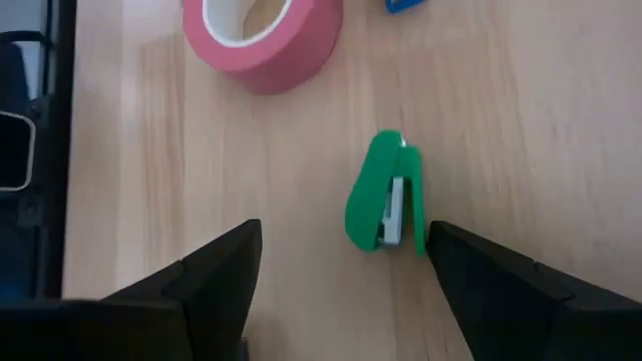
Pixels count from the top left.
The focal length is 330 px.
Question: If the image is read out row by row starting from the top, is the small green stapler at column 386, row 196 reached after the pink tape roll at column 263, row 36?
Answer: yes

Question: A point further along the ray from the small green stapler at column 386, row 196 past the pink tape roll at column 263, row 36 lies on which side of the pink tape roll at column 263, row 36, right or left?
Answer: left

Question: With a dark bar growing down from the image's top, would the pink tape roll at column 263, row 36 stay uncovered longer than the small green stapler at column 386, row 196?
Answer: no

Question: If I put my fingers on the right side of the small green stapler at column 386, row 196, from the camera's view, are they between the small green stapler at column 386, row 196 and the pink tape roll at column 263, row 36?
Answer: no

